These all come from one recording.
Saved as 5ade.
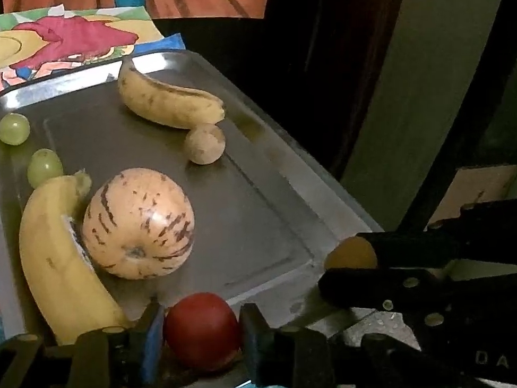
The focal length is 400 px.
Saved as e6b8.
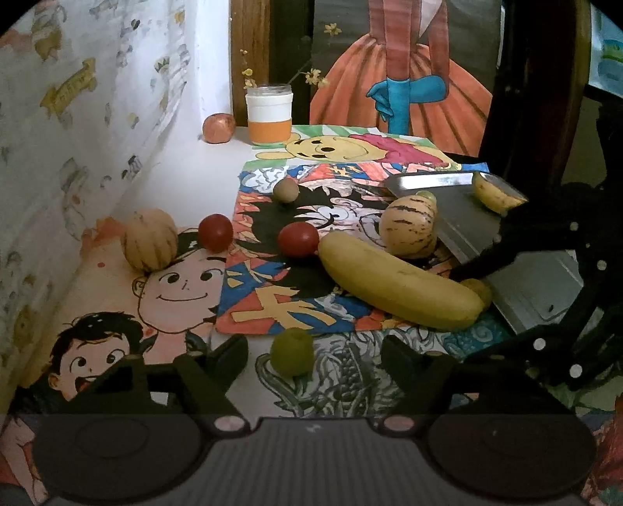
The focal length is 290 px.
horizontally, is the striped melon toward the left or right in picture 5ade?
Left

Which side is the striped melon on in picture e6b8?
Right

